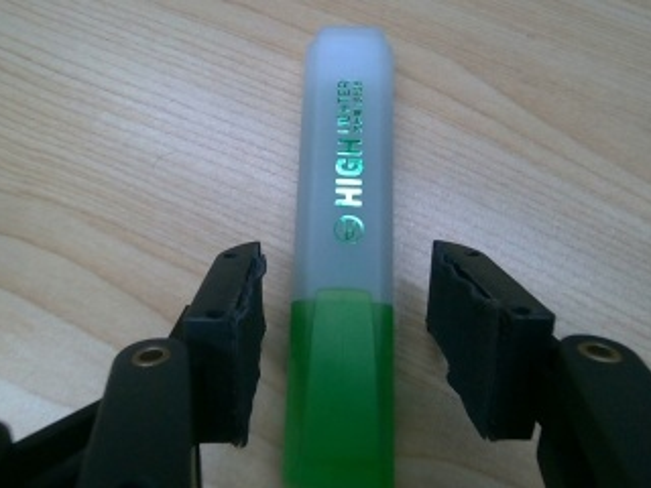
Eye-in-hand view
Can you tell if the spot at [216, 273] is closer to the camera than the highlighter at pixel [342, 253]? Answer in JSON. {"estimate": true}
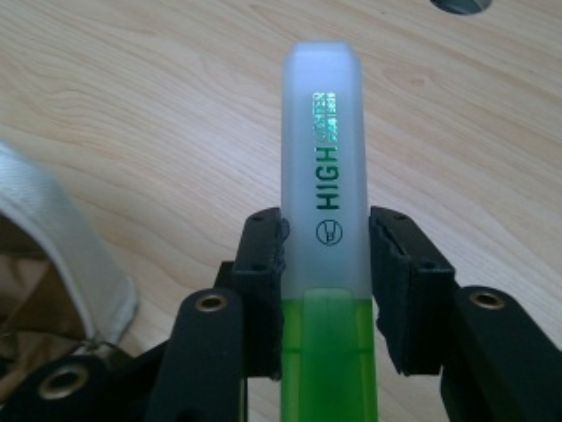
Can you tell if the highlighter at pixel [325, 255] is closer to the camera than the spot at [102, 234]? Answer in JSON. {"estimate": true}
